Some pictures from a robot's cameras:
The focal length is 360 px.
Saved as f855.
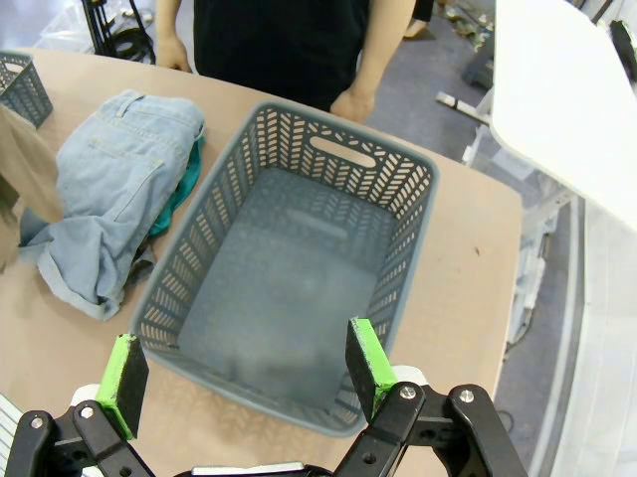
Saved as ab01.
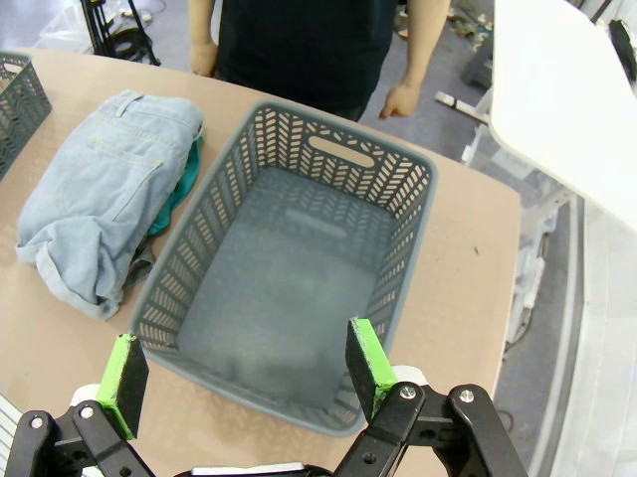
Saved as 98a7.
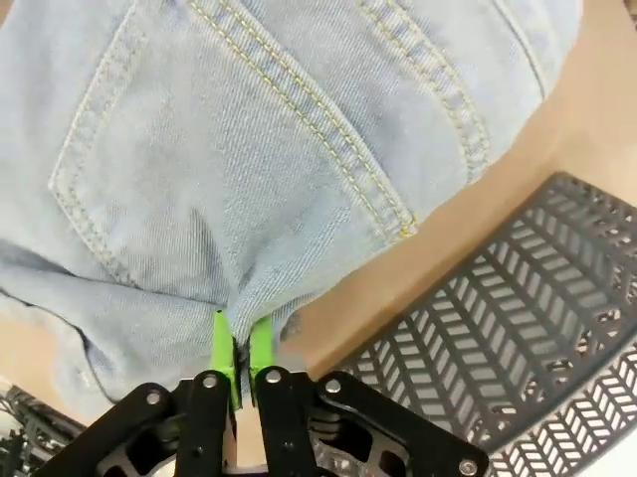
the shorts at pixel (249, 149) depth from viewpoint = 10cm
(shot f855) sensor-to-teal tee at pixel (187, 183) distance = 47cm
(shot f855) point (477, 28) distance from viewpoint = 219cm
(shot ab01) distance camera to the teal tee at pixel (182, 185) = 46cm
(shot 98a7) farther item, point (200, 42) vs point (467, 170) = Point (467, 170)
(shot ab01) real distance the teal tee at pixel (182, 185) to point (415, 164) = 30cm
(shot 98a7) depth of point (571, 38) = 9cm
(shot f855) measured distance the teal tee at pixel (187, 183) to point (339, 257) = 23cm
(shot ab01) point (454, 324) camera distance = 44cm
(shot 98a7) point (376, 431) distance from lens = 8cm
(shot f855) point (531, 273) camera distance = 142cm
